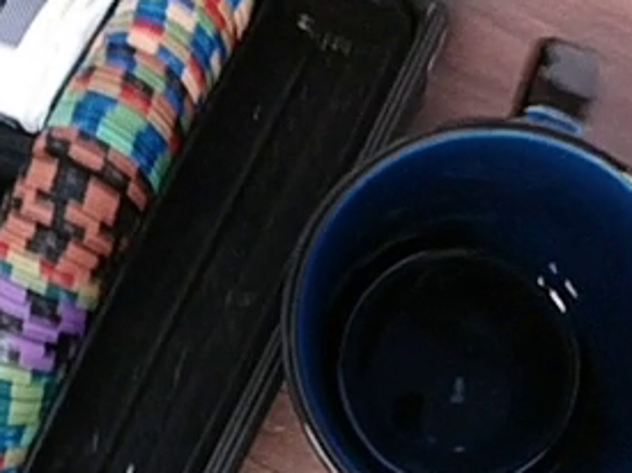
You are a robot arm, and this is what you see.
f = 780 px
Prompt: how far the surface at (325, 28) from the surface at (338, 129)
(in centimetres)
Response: 3.4 centimetres

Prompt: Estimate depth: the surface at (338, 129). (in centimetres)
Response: 23.9 centimetres

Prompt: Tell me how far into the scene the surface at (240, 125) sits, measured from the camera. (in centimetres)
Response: 24.3 centimetres

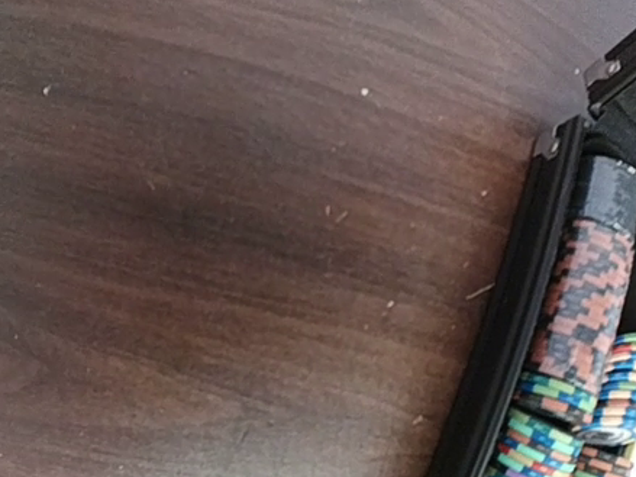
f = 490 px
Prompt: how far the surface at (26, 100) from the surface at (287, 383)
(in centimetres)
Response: 14.9 centimetres

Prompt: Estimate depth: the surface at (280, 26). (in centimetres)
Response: 19.7 centimetres

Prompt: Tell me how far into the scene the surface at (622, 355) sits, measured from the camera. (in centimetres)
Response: 18.4 centimetres

